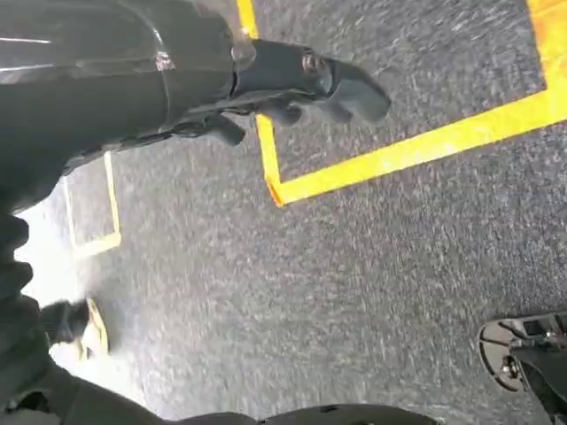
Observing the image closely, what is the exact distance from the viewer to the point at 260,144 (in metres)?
0.837

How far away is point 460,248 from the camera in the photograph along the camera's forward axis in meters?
0.534

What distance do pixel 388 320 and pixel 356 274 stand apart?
0.305 feet

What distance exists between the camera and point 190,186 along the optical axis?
1030mm

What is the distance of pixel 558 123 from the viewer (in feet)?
1.480

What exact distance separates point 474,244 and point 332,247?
0.820 ft

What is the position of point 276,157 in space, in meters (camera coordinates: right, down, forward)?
(-0.013, -0.116, 0.799)

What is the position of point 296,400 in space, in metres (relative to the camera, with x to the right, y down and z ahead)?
(0.026, 0.380, 0.759)

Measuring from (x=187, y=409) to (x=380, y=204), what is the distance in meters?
0.811

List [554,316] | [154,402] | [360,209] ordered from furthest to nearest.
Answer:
[154,402] > [360,209] > [554,316]

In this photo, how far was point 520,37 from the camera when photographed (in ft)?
1.588

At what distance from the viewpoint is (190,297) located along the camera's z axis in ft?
3.359

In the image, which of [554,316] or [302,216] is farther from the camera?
[302,216]

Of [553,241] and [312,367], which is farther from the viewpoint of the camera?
[312,367]

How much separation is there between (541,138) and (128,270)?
3.951ft

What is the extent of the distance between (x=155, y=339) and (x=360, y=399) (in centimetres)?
72.6

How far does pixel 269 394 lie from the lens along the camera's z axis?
31.95 inches

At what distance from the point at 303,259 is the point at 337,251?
0.283 feet

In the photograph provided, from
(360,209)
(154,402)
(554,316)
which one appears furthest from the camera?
(154,402)

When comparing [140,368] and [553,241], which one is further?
[140,368]

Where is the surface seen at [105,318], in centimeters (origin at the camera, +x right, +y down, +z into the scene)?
(-64.7, 38.7, 139.6)

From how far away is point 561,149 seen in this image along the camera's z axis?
0.449 metres

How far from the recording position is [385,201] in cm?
61.8
